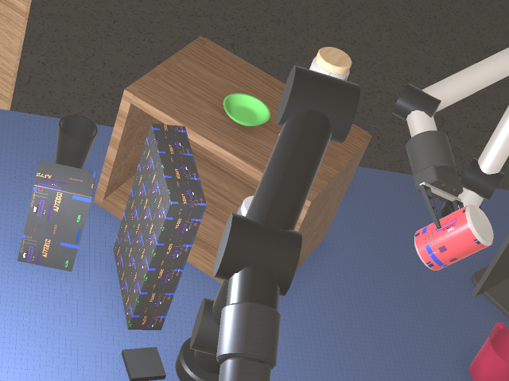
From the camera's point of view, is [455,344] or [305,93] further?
[455,344]

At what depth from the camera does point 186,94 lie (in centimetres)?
181.1

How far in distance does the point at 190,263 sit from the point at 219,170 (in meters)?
0.249

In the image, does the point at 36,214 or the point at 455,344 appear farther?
the point at 455,344

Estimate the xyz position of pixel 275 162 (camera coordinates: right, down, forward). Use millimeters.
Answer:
(25, -34, 1335)

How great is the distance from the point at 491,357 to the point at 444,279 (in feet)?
0.821

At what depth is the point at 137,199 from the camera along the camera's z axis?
5.664 ft

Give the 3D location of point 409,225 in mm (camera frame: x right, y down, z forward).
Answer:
(301, 67, 2142)

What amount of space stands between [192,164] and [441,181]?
0.440 metres

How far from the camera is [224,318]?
1.254m

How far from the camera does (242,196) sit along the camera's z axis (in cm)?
202.9

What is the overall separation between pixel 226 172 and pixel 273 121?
267mm

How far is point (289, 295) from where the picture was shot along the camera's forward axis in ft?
6.228

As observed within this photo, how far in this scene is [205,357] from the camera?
1659 millimetres

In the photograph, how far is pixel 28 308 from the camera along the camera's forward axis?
170.7 centimetres

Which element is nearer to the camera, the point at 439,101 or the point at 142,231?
the point at 142,231

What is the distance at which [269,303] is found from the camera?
1.258 metres
